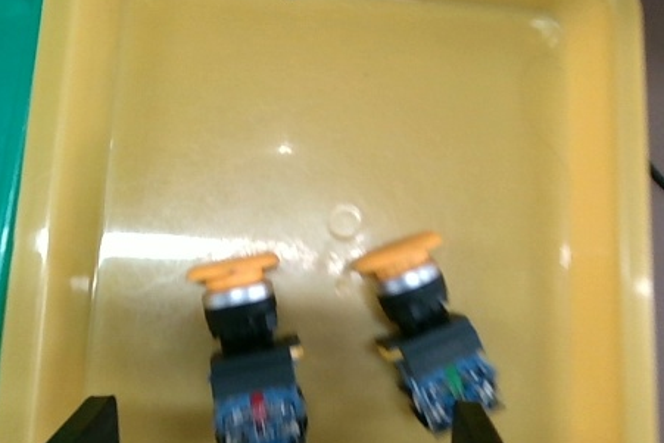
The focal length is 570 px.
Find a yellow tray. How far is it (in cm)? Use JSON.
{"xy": [309, 86], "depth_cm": 27.2}
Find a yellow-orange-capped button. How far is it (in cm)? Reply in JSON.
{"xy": [387, 262], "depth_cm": 23.9}
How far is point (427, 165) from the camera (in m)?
0.27
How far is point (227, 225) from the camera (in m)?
0.26
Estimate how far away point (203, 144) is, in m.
0.26
